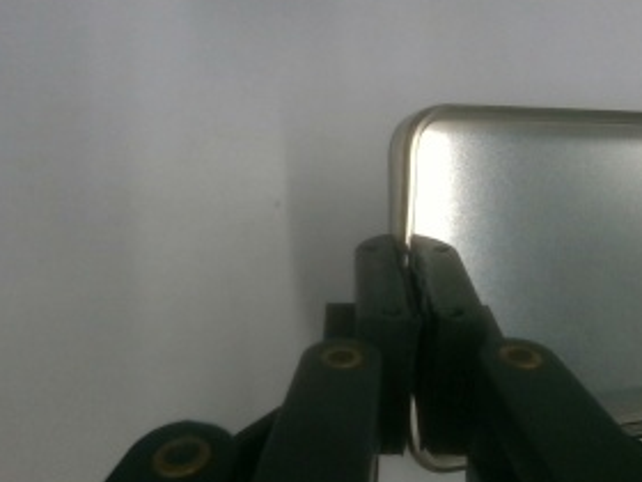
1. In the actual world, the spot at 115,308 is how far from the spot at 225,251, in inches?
The distance is about 1.2 in.
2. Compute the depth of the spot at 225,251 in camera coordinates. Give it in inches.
Roughly 5.5 in.
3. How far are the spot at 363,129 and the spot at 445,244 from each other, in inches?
3.0 in or so.
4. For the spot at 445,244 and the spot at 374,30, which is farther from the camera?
The spot at 374,30 sits farther back.
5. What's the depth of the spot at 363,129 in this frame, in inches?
The depth is 6.2 in.
